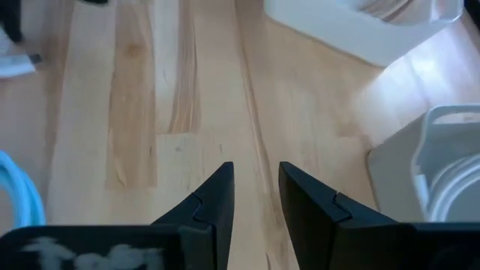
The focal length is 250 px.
- gripper move toward the white bin at (376, 40): right: 5.5 inches, up: 2.3 inches, forward: 7.5 inches
- gripper tip distance to the light blue coil: 7.7 inches
